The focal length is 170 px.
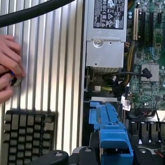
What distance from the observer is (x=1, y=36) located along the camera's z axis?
43.4 cm

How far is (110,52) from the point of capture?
290 mm

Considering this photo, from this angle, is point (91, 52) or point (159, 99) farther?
point (159, 99)

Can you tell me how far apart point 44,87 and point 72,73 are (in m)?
0.085

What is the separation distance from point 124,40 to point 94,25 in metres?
0.056

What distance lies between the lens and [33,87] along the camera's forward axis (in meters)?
0.476

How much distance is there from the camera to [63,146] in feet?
1.495

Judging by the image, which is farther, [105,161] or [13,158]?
[13,158]

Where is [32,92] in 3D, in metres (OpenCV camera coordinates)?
(-0.132, 0.027, 0.475)

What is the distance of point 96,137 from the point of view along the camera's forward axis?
132 mm

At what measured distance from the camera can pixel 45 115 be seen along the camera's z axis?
44.5cm

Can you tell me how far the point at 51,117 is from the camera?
43.9cm

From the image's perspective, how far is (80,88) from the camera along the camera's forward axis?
28.8 cm

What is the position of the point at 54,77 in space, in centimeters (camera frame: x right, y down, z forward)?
(-7.4, -1.3, 47.2)

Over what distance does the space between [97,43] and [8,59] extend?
0.230m

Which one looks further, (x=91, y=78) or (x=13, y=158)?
(x=13, y=158)

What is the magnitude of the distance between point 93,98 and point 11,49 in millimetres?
261
